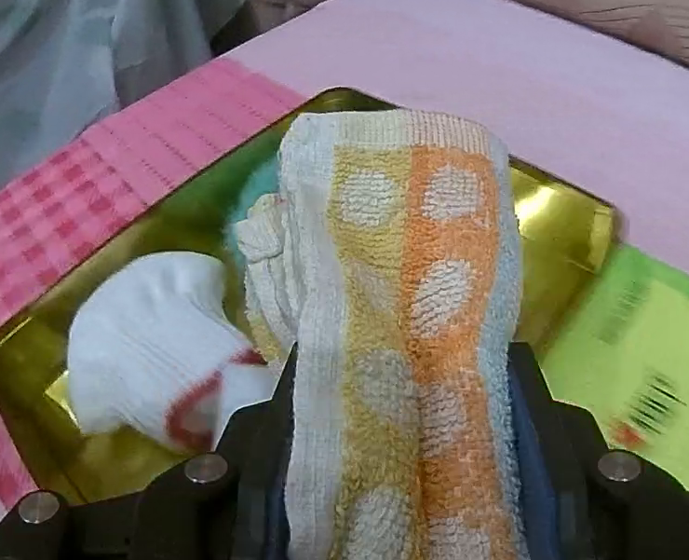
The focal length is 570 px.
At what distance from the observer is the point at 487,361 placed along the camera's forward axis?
10.4 centimetres

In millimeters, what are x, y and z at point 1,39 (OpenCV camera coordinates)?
(-470, -299, 622)

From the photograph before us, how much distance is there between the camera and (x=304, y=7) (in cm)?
52.6

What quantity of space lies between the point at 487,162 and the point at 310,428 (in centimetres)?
7.1

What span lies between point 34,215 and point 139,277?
0.151 m

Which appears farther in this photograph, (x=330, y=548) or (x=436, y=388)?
(x=436, y=388)

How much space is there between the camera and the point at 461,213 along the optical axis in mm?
119

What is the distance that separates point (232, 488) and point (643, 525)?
0.057 meters

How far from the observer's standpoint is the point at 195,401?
0.670 ft

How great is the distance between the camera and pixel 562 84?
355 mm

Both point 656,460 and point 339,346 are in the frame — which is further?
point 656,460

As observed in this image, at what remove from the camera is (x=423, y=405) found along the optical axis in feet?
0.327

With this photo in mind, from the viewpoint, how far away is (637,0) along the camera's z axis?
35.2 centimetres

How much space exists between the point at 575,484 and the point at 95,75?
771mm

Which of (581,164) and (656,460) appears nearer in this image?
(656,460)

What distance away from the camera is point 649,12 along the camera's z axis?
13.76 inches

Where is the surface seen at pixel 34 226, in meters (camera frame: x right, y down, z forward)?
(-0.200, -0.028, 0.331)
